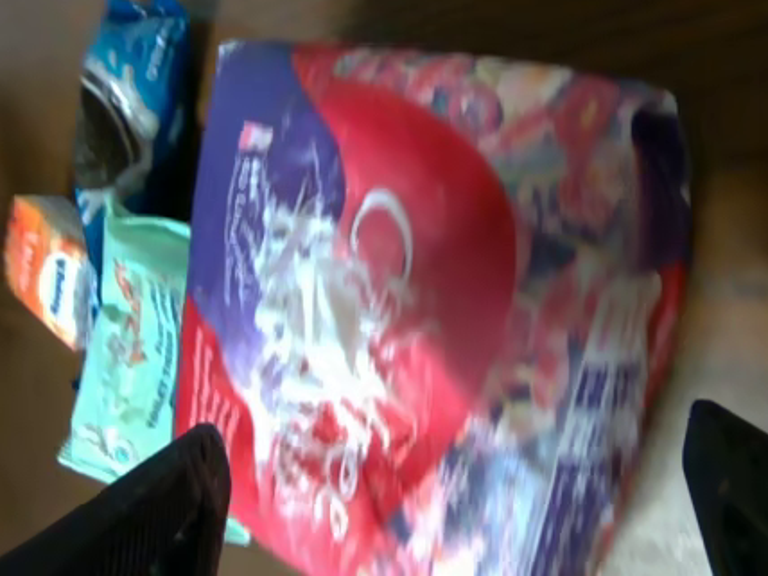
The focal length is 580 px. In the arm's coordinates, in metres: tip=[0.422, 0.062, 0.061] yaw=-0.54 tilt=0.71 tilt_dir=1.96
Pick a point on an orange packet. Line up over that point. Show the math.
Orange packet: at (43, 255)
Spot straight below the gripper: (485, 438)
Gap right in the image ≈ -0.248 m
Gap up in the image ≈ 0.026 m
Image right, in the arm's axes = (cos(yaw), sin(yaw)) = (cos(-0.54), sin(-0.54)) = (0.858, -0.514)
Image up, in the arm's axes = (-sin(yaw), cos(yaw)) = (0.514, 0.858)
Move = gap right × image right + gap up × image up = -0.248 × (0.858, -0.514) + 0.026 × (0.514, 0.858) = (-0.199, 0.150) m
Goal = tip + move = (0.422, 0.062) + (-0.199, 0.150) = (0.223, 0.212) m
Length of the move = √((-0.199)² + 0.150²) = 0.249 m
Lined up before the move (within 0.02 m)? 0.249 ≥ 0.02, so no
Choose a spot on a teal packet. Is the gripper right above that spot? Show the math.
Teal packet: at (124, 402)
Spot straight below the gripper: (485, 438)
Gap right in the image ≈ -0.164 m
Gap up in the image ≈ -0.026 m (measured in the arm's xy plane; from this camera angle, the point appears above the landing spot)
Image right, in the arm's axes = (cos(yaw), sin(yaw)) = (cos(-0.54), sin(-0.54)) = (0.858, -0.514)
Image up, in the arm's axes = (-sin(yaw), cos(yaw)) = (0.514, 0.858)
Move = gap right × image right + gap up × image up = -0.164 × (0.858, -0.514) + (-0.026) × (0.514, 0.858) = (-0.154, 0.062) m
Goal = tip + move = (0.422, 0.062) + (-0.154, 0.062) = (0.268, 0.124) m
Length of the move = √((-0.154)² + 0.062²) = 0.166 m
Lined up (within 0.02 m)? 0.166 ≥ 0.02, so no
